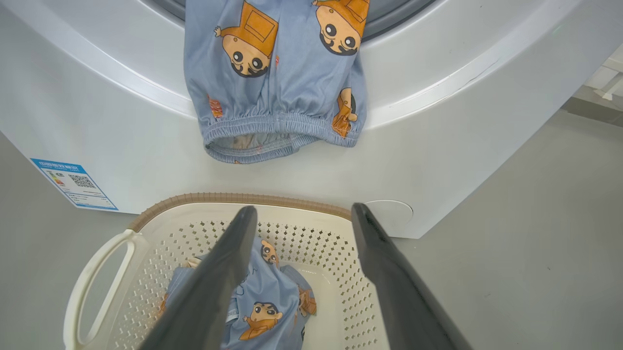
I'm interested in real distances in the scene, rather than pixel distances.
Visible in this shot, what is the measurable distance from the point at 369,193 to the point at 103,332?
32.0 centimetres

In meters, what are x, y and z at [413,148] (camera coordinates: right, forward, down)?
(0.114, 0.267, -0.024)

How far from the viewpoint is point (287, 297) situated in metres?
0.284

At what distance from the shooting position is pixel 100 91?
0.684ft

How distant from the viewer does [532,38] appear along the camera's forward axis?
7.06 inches

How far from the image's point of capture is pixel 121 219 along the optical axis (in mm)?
387

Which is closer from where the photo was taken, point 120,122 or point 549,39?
point 549,39

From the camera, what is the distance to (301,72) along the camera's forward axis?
0.603 ft

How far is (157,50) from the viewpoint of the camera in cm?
20.0

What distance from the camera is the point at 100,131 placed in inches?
9.57

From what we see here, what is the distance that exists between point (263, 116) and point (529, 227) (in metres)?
0.668

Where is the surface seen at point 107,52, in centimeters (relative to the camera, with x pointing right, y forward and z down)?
(-17.7, 19.8, -10.2)

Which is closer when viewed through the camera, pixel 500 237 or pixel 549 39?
pixel 549 39

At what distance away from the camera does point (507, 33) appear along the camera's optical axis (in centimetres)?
18.5

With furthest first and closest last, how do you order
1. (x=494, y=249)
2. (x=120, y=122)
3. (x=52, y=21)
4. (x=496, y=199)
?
(x=496, y=199), (x=494, y=249), (x=120, y=122), (x=52, y=21)

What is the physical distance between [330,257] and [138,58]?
1.093 ft

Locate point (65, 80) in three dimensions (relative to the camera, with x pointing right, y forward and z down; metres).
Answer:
(-0.218, 0.199, -0.080)

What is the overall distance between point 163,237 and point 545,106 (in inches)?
17.19

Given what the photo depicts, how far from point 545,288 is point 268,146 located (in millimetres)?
597

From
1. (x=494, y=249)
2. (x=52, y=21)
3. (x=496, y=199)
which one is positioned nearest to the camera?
(x=52, y=21)

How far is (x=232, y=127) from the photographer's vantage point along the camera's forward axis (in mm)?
205

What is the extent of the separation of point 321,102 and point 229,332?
26.6 cm
